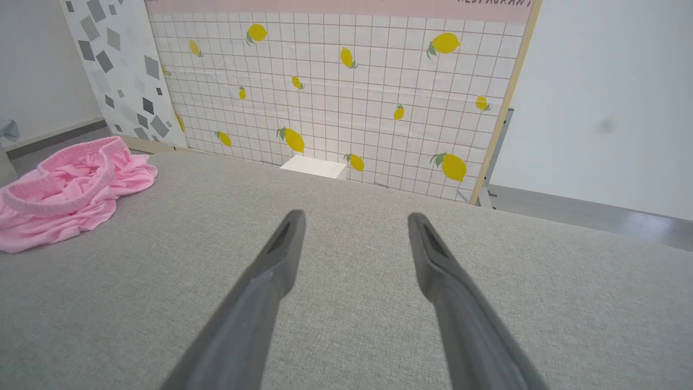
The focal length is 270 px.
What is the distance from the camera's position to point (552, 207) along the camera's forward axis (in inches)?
39.44

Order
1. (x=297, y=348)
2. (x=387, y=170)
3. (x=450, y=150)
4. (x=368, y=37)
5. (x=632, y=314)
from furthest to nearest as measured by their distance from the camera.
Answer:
(x=387, y=170)
(x=450, y=150)
(x=368, y=37)
(x=632, y=314)
(x=297, y=348)

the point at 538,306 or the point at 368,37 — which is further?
the point at 368,37

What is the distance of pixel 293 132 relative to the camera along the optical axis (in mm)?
1018

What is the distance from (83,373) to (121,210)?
0.766 feet

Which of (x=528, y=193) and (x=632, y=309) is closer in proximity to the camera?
(x=632, y=309)

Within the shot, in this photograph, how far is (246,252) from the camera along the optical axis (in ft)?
0.99

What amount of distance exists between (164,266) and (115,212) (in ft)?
0.53

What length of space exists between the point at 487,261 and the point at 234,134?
108.5cm

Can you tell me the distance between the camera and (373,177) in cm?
99.9

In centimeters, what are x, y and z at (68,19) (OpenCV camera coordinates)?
(-121.2, -76.1, 108.0)

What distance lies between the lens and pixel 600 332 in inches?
9.09

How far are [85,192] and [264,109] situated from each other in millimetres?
749

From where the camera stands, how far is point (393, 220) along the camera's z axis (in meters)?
0.37

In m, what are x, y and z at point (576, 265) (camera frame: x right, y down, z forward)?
(0.271, 0.084, 0.307)

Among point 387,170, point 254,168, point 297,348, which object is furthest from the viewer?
point 387,170

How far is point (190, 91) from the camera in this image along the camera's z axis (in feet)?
3.54

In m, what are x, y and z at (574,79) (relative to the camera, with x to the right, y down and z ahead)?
(0.693, -0.349, 0.787)

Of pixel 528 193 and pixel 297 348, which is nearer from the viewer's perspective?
pixel 297 348

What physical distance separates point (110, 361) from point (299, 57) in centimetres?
87.9

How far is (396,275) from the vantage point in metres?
0.28

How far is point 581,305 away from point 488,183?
854 mm

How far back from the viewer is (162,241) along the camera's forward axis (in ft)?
1.03
